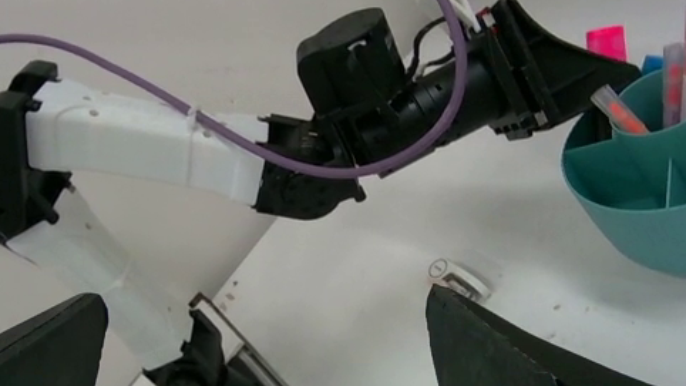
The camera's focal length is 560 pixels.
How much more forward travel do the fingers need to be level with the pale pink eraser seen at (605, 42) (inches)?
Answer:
Around 10.4 inches to go.
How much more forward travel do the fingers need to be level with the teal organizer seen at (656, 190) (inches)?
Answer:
Around 7.5 inches to go.
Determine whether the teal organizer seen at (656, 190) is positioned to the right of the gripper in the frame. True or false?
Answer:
true
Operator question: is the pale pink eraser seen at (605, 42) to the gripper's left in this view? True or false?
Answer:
false
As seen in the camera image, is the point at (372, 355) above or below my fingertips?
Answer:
The point at (372, 355) appears below the fingertips in the camera image.
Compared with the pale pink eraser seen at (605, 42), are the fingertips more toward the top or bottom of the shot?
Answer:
The fingertips are nearer the bottom of the shot than the pale pink eraser seen at (605, 42).
